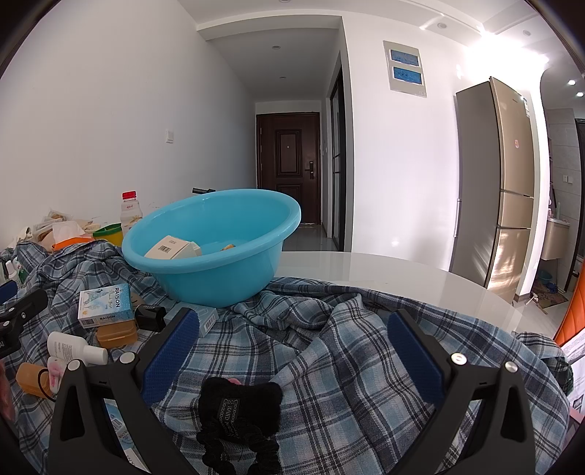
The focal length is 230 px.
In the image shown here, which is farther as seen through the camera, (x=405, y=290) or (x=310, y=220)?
(x=310, y=220)

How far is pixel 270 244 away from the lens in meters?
0.263

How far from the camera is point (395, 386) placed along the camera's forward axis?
0.164m

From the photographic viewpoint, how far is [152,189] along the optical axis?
3.761 feet

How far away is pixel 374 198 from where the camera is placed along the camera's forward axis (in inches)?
60.37

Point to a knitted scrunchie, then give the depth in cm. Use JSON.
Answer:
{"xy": [240, 420], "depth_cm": 11.5}

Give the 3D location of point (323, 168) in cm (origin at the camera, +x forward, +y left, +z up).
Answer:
(374.9, -56.5, 134.1)

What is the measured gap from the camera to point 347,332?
0.222 m

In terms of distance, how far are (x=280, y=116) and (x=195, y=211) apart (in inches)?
161.37

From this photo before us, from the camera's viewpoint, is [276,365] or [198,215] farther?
[198,215]

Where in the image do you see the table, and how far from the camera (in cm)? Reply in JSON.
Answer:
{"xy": [384, 270], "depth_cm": 45.6}

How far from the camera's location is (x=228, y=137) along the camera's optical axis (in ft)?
8.041

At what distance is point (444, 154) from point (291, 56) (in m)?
2.073

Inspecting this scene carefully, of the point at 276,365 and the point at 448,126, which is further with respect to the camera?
the point at 448,126

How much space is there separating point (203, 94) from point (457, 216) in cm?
247.8

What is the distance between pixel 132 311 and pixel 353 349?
11.06 inches

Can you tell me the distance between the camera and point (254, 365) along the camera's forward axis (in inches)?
8.43

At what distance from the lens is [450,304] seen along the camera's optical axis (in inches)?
12.04

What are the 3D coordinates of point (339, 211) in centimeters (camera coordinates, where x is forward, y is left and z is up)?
(275.2, -60.6, 42.5)
